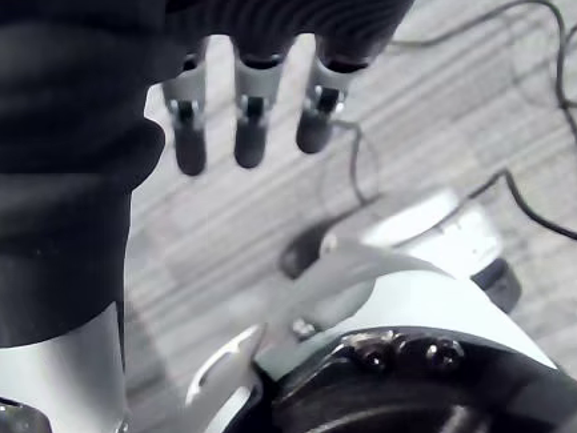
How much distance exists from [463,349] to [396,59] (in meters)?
0.506

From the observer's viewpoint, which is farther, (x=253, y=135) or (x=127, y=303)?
(x=127, y=303)

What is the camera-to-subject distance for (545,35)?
53.4cm

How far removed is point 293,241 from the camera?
58.5 centimetres

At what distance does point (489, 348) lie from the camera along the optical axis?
5.30 inches

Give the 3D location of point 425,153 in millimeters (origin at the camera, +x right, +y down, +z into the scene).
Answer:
(182, -84, 558)

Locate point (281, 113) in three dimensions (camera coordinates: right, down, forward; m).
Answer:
(-0.010, -0.150, 0.584)

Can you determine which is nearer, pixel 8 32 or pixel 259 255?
pixel 8 32

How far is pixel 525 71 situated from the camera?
1.767 ft

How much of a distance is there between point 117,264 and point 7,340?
25 millimetres

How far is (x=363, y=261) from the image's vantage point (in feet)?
0.741

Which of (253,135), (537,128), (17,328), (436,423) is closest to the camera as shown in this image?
(17,328)

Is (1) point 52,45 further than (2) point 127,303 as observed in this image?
No

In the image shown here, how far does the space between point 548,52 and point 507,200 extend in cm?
19.0

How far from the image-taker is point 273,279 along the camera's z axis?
1.942ft

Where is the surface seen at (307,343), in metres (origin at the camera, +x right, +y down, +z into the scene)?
(0.007, 0.046, 0.148)

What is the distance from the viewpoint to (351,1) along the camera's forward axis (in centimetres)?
8.2

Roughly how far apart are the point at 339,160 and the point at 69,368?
0.520 meters

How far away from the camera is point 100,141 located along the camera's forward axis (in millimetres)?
52

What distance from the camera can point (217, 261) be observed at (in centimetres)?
60.3

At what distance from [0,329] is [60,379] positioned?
0.071 feet

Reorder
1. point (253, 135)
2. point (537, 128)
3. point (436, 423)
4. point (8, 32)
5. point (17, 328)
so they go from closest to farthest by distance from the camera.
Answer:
point (8, 32) → point (17, 328) → point (436, 423) → point (253, 135) → point (537, 128)

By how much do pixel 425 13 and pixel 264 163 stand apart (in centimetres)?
29.2
